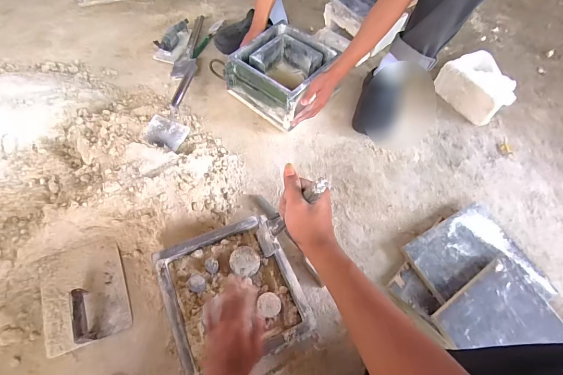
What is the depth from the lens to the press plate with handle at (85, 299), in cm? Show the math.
Edges: (72, 248), (91, 342)
Actual size parallel to the image plane ≈ 20.0 cm
Size in pixels = √((91 - 72)² + (342 - 248)²) = 96 px
Focal length ≈ 320 px
Distance = focal length × actual size / size in pixels = 320 × 20.0 / 96 = 66.7 cm
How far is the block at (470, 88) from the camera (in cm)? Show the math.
Edges: (446, 62), (494, 114)
Actual size parallel to the image plane ≈ 21.3 cm
Size in pixels = √((494 - 446)² + (114 - 62)²) = 71 px
Distance = focal length × actual size / size in pixels = 320 × 21.3 / 71 = 96.0 cm
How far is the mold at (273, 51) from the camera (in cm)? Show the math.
Edges: (301, 31), (252, 110)
Actual size parallel to the image plane ≈ 26.8 cm
Size in pixels = √((301 - 252)² + (110 - 31)²) = 93 px
Distance = focal length × actual size / size in pixels = 320 × 26.8 / 93 = 92.2 cm
